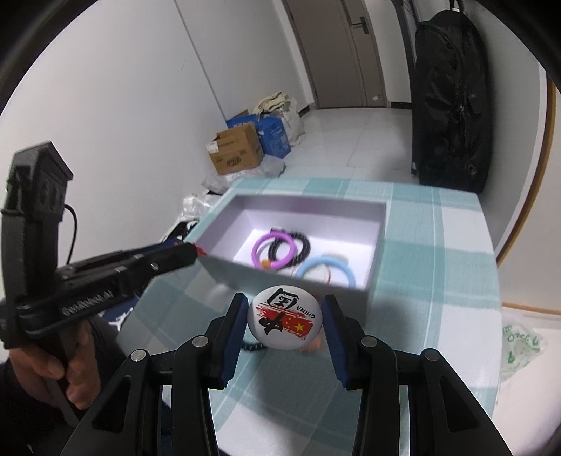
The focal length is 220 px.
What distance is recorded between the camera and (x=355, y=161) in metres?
1.17

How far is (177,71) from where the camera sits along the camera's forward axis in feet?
2.64

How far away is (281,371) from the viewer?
6.44 inches

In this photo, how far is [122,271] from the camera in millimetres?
93

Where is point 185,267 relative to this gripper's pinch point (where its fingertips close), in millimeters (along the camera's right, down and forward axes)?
(-77, -19, 21)

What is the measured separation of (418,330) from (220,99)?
1.52 meters

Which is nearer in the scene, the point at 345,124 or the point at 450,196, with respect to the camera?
the point at 450,196

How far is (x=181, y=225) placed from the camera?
42.70 inches

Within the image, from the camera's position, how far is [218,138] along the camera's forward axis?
1145mm

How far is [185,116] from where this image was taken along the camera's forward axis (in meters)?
0.96

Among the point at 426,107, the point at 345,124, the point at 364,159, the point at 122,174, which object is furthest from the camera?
the point at 345,124

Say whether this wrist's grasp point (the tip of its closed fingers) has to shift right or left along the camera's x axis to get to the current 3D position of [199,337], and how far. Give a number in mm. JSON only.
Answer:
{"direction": "left", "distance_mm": 36}

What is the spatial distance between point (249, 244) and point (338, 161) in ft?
3.66

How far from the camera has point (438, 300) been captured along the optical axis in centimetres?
16.1

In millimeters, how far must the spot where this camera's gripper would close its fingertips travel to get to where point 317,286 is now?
30

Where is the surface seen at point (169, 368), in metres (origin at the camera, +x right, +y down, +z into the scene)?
(-0.045, 0.048, 0.064)

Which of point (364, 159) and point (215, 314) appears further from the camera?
point (364, 159)

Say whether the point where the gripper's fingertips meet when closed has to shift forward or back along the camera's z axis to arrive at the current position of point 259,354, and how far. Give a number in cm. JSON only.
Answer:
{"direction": "forward", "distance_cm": 5.0}

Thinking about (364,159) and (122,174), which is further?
(364,159)

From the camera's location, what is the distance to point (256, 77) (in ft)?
4.47

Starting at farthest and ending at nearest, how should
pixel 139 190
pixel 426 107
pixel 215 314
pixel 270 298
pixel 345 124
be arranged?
pixel 345 124, pixel 139 190, pixel 426 107, pixel 215 314, pixel 270 298

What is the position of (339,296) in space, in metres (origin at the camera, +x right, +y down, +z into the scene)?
(0.039, 0.038, 0.149)

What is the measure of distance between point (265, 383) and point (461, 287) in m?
0.20

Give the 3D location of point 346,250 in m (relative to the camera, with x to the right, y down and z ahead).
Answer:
(0.068, 0.008, 0.234)

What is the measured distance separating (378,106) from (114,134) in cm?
238.0

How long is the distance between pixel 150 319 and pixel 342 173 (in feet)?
3.67

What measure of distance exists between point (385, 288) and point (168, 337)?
9.74 inches
